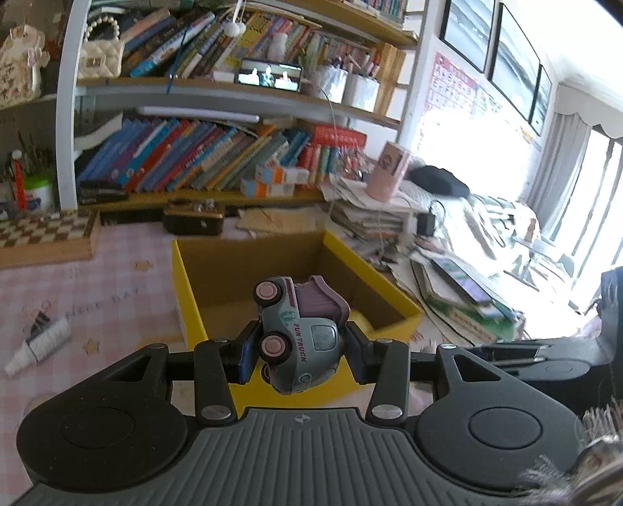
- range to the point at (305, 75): 25.0 inches
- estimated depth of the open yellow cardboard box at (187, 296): 10.5 inches
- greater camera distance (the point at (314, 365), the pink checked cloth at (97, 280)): The pink checked cloth at (97, 280)
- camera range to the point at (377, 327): 14.7 inches
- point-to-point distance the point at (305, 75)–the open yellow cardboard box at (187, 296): 25.0 inches
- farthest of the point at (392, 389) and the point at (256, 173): The point at (256, 173)
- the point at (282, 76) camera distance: 23.8 inches
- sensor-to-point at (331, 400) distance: 12.3 inches
